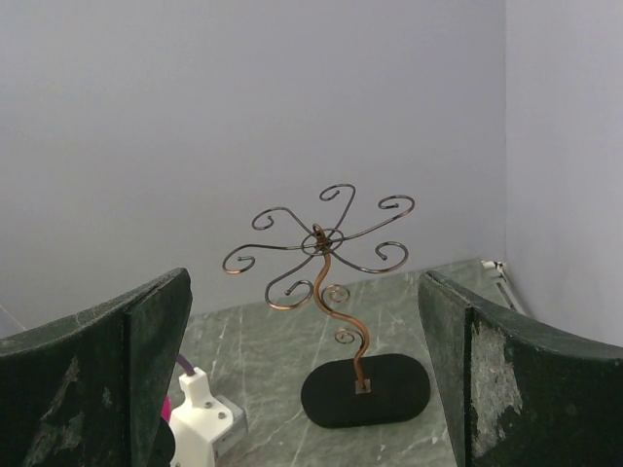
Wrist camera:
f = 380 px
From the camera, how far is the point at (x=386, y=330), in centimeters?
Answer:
About 75.4 centimeters
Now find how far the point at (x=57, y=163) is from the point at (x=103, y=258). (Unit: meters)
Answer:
About 0.230 meters
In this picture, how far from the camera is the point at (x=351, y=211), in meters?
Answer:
About 0.798 meters
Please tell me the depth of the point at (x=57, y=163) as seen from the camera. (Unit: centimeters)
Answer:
About 73.1 centimeters
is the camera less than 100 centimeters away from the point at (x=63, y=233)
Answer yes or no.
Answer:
Yes
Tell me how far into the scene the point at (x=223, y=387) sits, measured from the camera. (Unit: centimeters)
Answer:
About 74.1 centimeters
